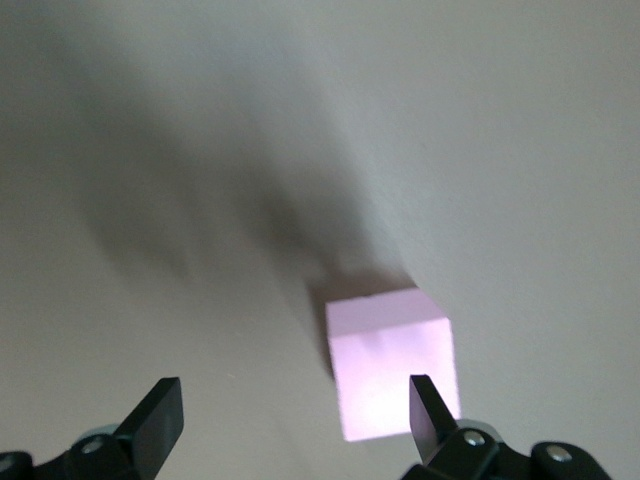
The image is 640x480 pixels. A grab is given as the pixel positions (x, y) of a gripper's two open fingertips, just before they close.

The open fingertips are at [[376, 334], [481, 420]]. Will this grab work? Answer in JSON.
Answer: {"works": false, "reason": "finger_hits_object"}

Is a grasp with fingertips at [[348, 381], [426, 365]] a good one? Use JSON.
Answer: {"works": false, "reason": "too_narrow"}

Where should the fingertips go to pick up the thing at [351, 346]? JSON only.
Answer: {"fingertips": [[315, 367], [455, 343]]}

